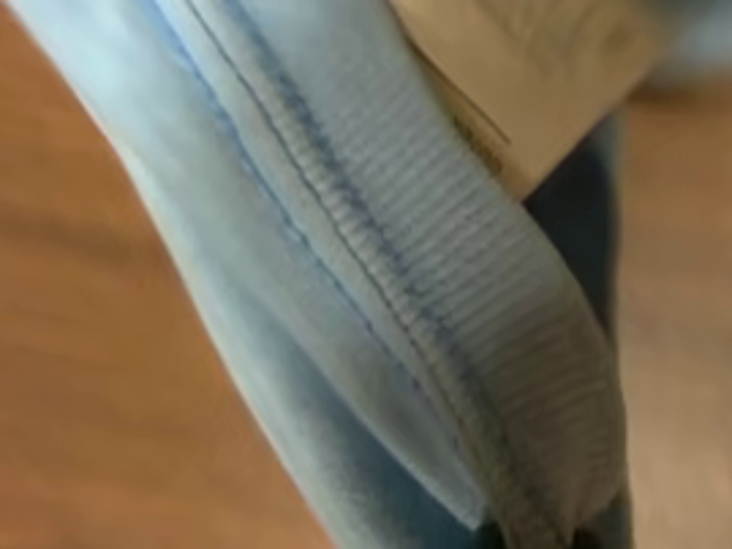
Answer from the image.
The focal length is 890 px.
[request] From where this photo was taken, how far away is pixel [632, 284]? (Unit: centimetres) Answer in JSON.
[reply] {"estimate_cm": 17.1}
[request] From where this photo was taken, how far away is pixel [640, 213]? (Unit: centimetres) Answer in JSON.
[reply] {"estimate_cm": 16.4}
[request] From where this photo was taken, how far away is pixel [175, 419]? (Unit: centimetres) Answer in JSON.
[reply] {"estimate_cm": 22.3}
